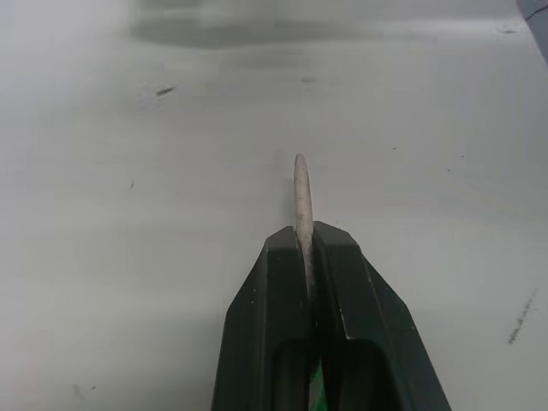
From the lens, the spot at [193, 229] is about 4.3 inches away.
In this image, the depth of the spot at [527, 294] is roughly 3.8 inches.
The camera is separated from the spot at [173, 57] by 6.1 inches.
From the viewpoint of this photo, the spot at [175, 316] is 3.8 inches away.
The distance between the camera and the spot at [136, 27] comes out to 6.6 inches.
